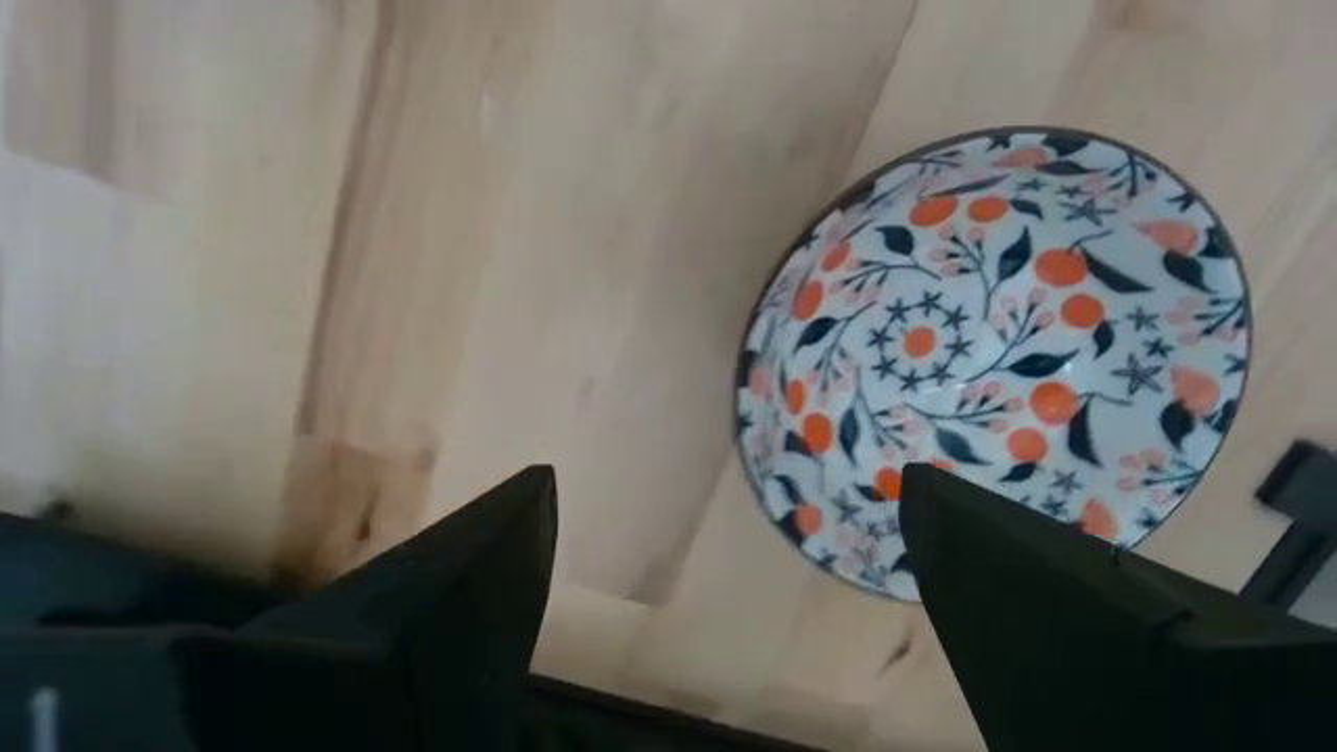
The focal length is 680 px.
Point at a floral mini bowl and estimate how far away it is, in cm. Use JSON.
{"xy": [995, 337], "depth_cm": 20.0}
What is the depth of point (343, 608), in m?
0.061
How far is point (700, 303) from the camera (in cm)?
20.8
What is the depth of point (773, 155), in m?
0.195
